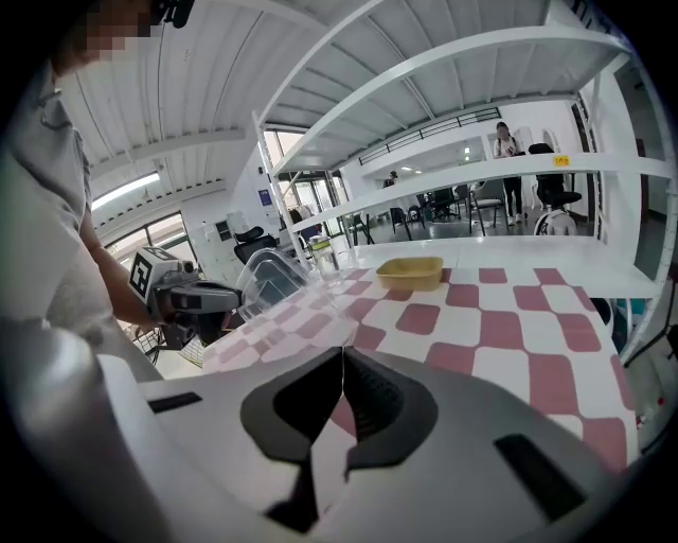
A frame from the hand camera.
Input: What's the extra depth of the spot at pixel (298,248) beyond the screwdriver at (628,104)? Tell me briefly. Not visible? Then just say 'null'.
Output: null
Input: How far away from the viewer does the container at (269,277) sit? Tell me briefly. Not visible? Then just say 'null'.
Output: Looks like 194 mm.
